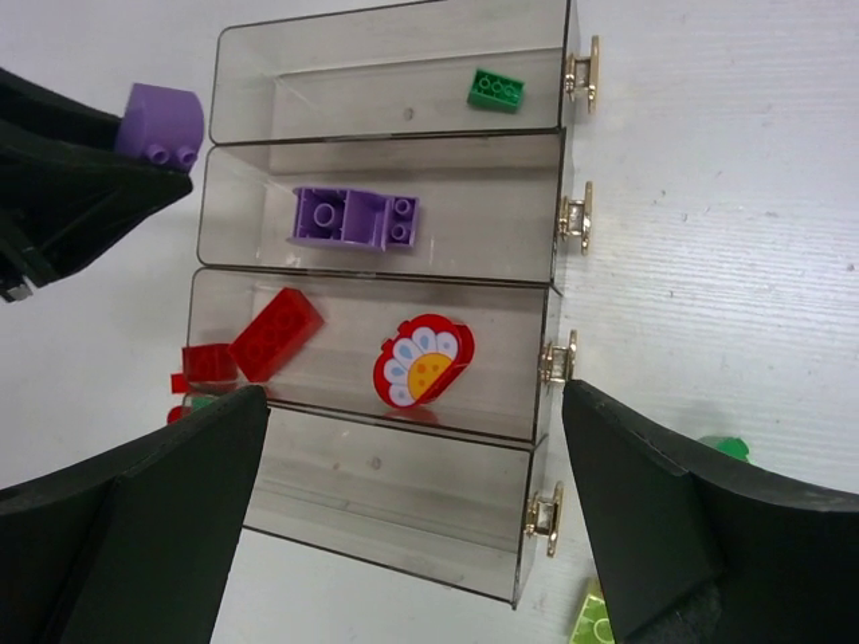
Prompt: If a plate must go to the right of both the small dark green lego at x=497, y=93 and the purple brick at x=163, y=126 in the image, which one must it go beside, the small dark green lego at x=497, y=93 or the purple brick at x=163, y=126?
(A) the small dark green lego (B) the purple brick
Response: (A) the small dark green lego

Prompt: Which side of the purple brick at x=163, y=126 is the inner side, facing the small dark green lego at x=497, y=93, in the image, right or left?
(A) left (B) right
Response: (B) right

